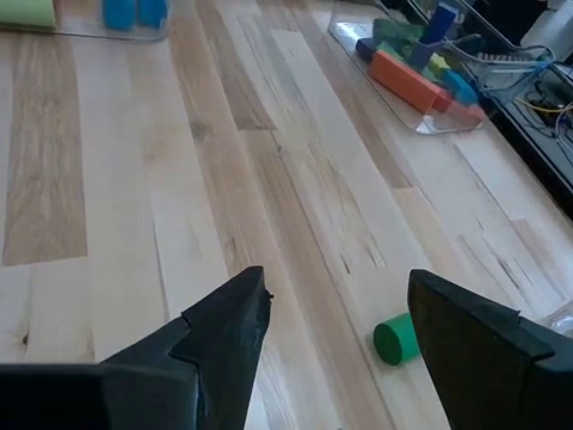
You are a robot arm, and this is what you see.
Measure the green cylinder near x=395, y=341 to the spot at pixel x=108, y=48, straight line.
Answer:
approx 374 millimetres
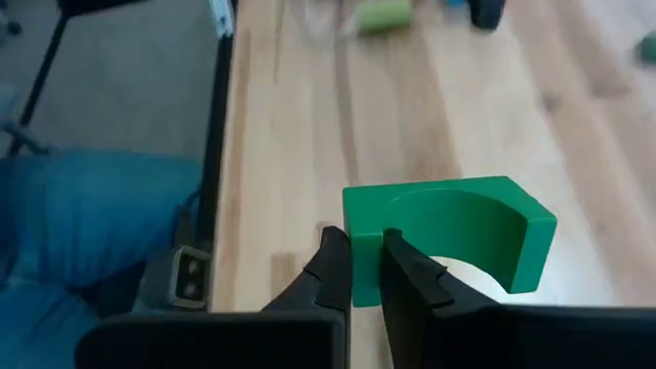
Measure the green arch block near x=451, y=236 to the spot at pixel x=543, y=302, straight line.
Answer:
approx 185 millimetres
